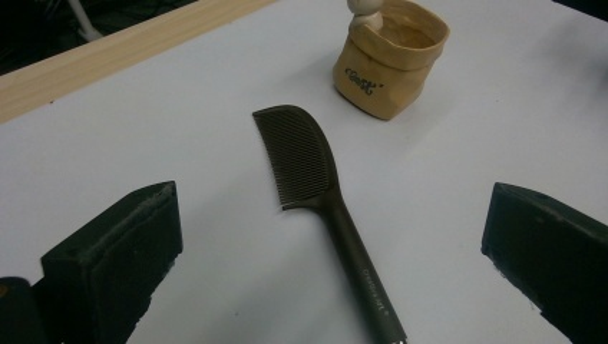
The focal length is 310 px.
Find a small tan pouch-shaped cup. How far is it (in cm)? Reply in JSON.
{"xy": [389, 59], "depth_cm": 24.1}
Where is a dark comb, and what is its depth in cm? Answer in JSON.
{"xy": [323, 199], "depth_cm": 22.9}
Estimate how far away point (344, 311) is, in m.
0.20
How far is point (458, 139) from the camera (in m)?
0.29
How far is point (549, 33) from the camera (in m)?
0.40
